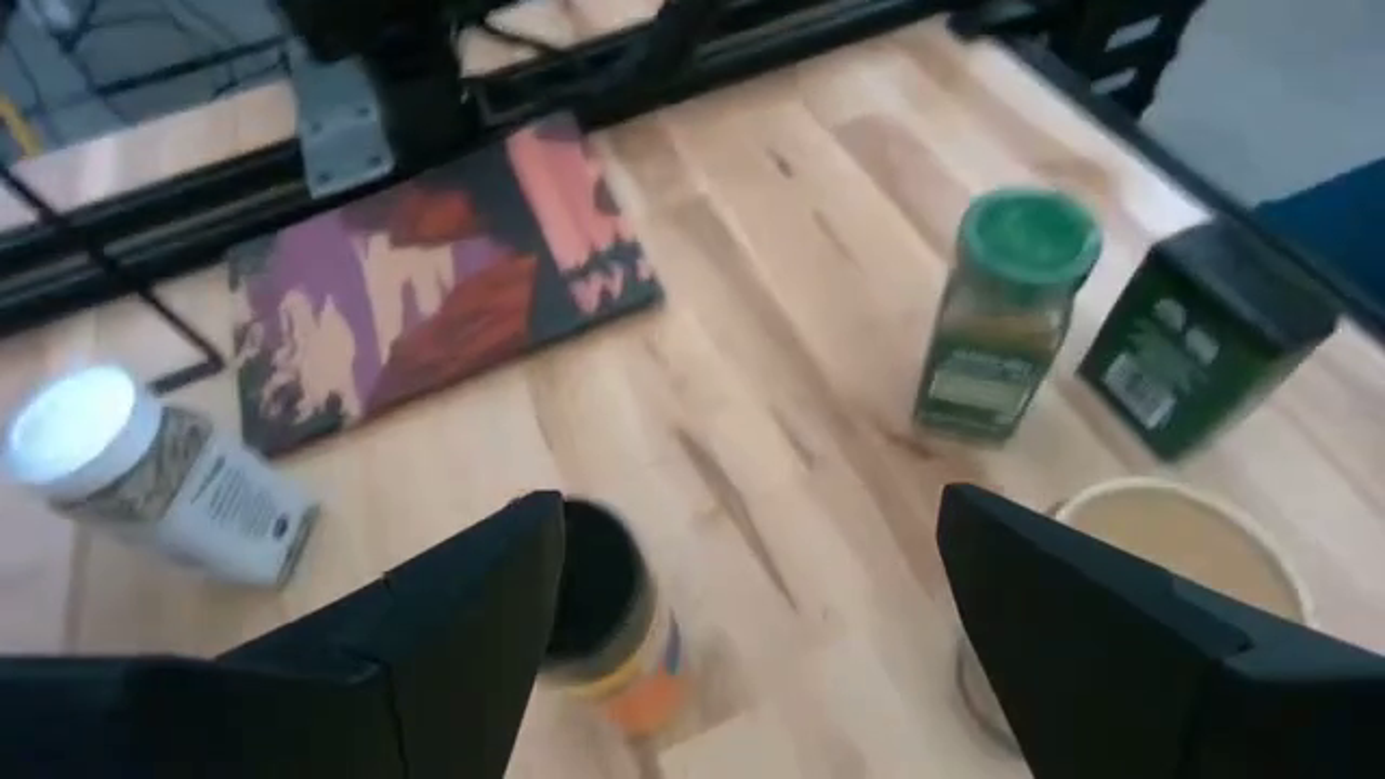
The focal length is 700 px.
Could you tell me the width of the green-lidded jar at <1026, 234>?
4.1 centimeters

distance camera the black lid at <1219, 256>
24.7 centimeters

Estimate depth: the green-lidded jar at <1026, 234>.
22.9 centimeters

